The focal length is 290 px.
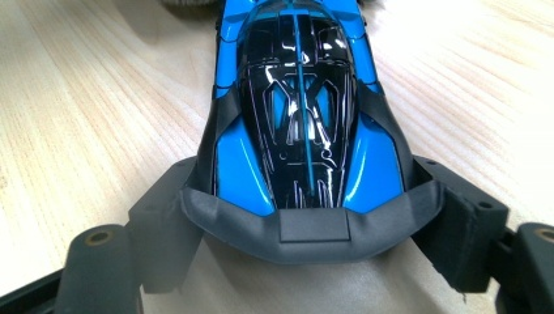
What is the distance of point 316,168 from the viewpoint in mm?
74

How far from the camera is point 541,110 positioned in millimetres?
127

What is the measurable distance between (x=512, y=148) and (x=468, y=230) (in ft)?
0.265

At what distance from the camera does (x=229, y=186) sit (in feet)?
0.234

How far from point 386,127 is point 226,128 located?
1.78 inches

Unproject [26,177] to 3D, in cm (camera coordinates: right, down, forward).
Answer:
(-10.1, 0.8, 11.4)

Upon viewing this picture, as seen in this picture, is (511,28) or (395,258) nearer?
(395,258)

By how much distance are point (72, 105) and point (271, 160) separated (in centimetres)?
11.4

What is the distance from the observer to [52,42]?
0.511ft

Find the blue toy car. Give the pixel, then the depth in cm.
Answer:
(301, 110), 8.0 cm

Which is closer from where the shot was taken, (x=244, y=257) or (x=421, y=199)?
(x=421, y=199)

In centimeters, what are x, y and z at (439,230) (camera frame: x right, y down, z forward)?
(4.1, 1.9, 7.2)

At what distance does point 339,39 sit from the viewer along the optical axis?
0.093 meters

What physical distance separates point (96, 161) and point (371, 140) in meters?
0.109

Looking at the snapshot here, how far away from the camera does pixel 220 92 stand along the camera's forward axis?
9.0 centimetres

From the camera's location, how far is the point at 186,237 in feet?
0.240

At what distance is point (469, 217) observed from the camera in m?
0.062

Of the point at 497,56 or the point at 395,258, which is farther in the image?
the point at 497,56
